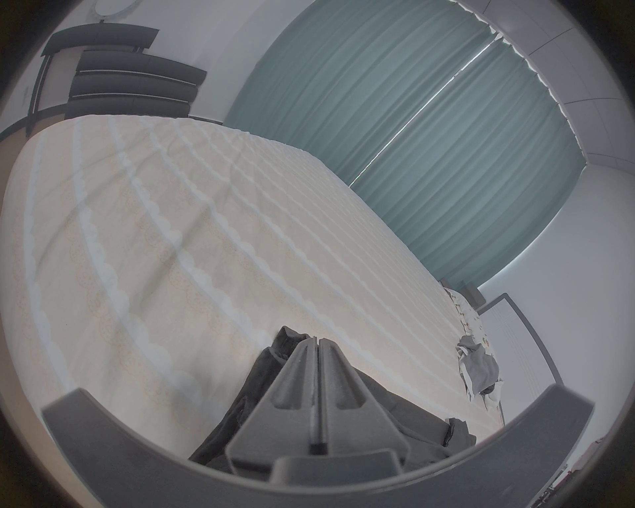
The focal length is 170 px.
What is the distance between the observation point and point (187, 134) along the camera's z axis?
0.947 feet

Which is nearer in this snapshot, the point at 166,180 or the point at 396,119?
the point at 166,180

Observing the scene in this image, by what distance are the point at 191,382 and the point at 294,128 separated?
180.2 cm

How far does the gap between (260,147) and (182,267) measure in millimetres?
569

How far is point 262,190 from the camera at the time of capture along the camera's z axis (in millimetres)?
346

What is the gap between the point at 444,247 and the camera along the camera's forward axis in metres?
1.358

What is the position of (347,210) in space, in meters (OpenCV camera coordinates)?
(0.126, -0.177, 0.683)

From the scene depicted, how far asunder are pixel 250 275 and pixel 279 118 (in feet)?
5.888

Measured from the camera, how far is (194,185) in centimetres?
22.3

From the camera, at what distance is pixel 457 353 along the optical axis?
1.688 ft

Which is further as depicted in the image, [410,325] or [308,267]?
[410,325]

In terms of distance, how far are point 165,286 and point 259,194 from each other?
25.3cm

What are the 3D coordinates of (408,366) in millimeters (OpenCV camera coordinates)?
(180, 219, 275)

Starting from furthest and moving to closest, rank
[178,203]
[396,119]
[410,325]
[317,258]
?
[396,119] > [410,325] > [317,258] > [178,203]

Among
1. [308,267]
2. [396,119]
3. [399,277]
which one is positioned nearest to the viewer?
[308,267]

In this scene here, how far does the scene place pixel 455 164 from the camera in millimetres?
1062

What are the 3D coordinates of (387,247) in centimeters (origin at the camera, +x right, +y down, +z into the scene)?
(31.0, -3.0, 72.1)

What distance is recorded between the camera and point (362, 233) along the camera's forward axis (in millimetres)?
612

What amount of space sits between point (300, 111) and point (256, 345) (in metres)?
1.800

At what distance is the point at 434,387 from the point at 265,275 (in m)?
0.438

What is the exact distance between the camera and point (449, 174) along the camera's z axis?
1.115 m

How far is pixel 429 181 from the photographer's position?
120.0cm

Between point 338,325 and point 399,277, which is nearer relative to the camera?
point 338,325
